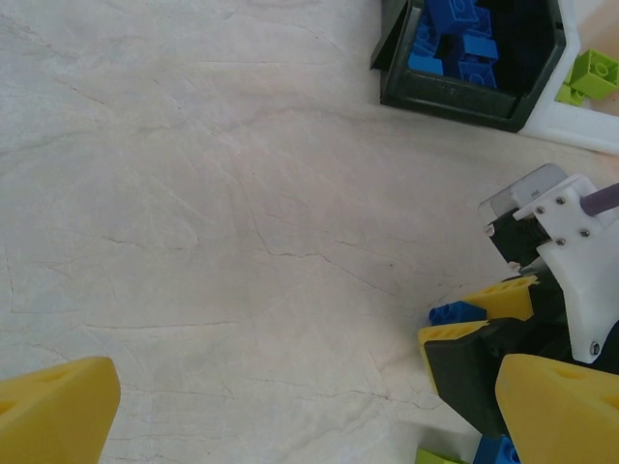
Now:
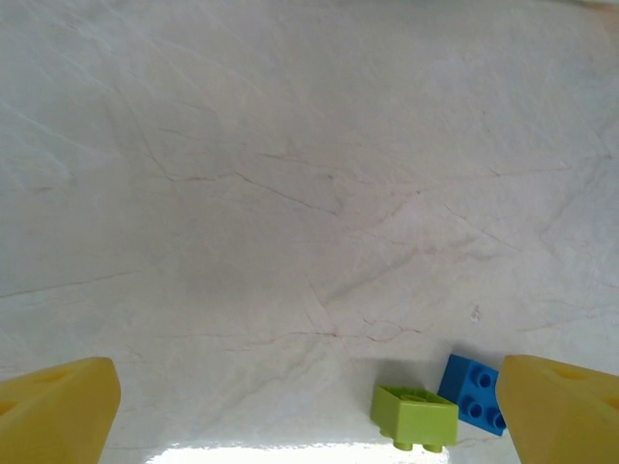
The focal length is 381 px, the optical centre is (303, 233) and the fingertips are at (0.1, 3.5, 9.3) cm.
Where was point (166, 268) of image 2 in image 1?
[259, 322]
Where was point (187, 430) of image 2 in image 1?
[260, 462]
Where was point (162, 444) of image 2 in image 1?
out of view
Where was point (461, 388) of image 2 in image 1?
[495, 461]
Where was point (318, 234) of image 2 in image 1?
[379, 310]
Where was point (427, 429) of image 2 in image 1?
out of view
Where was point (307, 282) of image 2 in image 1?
[367, 349]
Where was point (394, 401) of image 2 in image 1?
[438, 461]
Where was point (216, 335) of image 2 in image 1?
[291, 384]
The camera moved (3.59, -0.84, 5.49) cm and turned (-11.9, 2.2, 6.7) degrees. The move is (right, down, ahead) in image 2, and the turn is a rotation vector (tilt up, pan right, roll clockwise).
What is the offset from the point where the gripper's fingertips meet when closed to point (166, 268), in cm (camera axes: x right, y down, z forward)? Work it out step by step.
In image 1: (259, 322)
Lens distortion: small
With the camera's turn undone = (259, 322) rotated by (11.9, -2.2, -6.7) degrees = (251, 247)
Parallax in x = 251 - 166 = 85 px
Pixels from centre = 251 - 303 = -52 px
Depth = (focal length * move right - pixels from centre * move ahead) / parallax = (381 * 3.59 - (-52) * 5.49) / 85 = (1367.79 - (-285.48)) / 85 = 1653.27 / 85 = 19.5 cm
Right of the camera = (x - centre x) * depth / focal length = (166 - 303) * 19.5 / 381 = -7.0 cm
Down from the camera = (y - centre y) * depth / focal length = (268 - 233) * 19.5 / 381 = 1.8 cm
From the fingertips = (right, down, depth) - fingertips = (-7.0, 1.8, 19.5) - (0.1, 3.5, 9.3) = (-7.1, -1.7, 10.2) cm
Is that point where the fingertips would close? no
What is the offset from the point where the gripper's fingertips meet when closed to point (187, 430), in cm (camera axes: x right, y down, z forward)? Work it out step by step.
In image 1: (260, 462)
Lens distortion: small
With the camera's turn undone = (260, 462) rotated by (11.9, -2.2, -6.7) degrees = (270, 370)
Parallax in x = 270 - 187 = 83 px
Pixels from centre = 270 - 303 = -33 px
Depth = (focal length * move right - pixels from centre * move ahead) / parallax = (381 * 3.59 - (-33) * 5.49) / 83 = (1367.79 - (-181.17)) / 83 = 1548.96 / 83 = 18.7 cm
Right of the camera ~ -5.8 cm
Down from the camera ~ 9.8 cm
From the fingertips = (right, down, depth) - fingertips = (-5.8, 9.8, 18.7) - (0.1, 3.5, 9.3) = (-5.9, 6.3, 9.4) cm
Is that point where the fingertips would close? no
